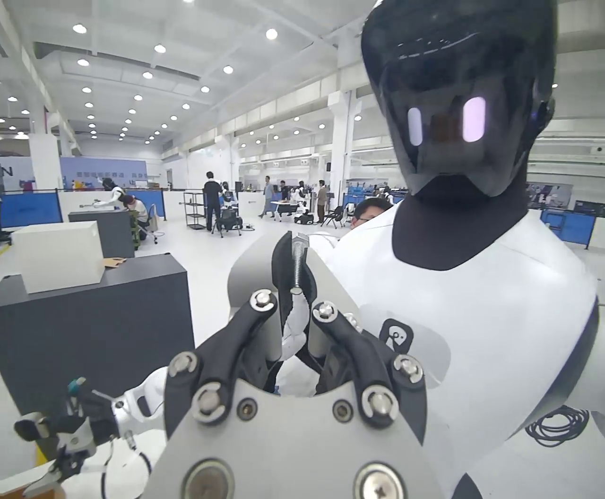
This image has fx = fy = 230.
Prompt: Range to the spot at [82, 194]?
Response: 4.33 m.

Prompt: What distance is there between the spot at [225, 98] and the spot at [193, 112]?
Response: 1.25 m.

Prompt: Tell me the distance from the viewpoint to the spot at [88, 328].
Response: 0.87 m.

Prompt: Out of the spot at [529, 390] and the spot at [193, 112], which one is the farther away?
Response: The spot at [193, 112].

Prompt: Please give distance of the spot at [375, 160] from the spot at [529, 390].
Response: 6.92 m.

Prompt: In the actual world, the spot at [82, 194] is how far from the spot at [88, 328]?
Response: 5.11 m.

